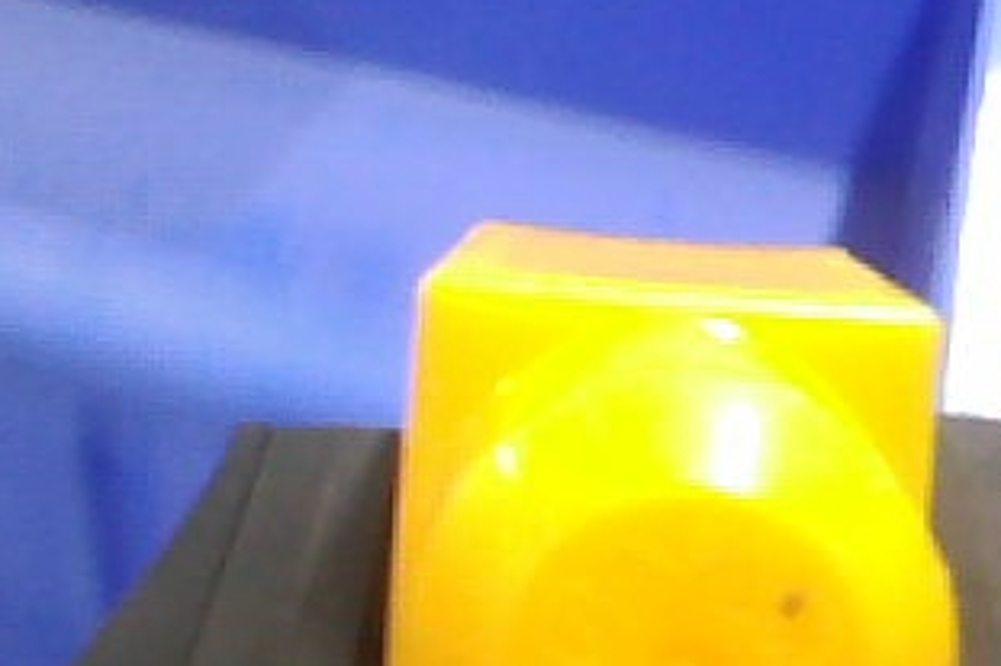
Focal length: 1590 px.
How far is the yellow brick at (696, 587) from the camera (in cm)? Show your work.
Actual size ≈ 3.0 cm
Edges: (389, 578), (952, 595)
Size in the image = sqrt((952 - 389)^2 + (595 - 578)^2) = 563 px
Depth = focal length * actual size / size in the image = 1590 * 3.0 / 563 = 8.5 cm
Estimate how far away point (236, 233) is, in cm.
51.6
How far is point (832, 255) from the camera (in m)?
0.116
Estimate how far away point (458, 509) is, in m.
0.082
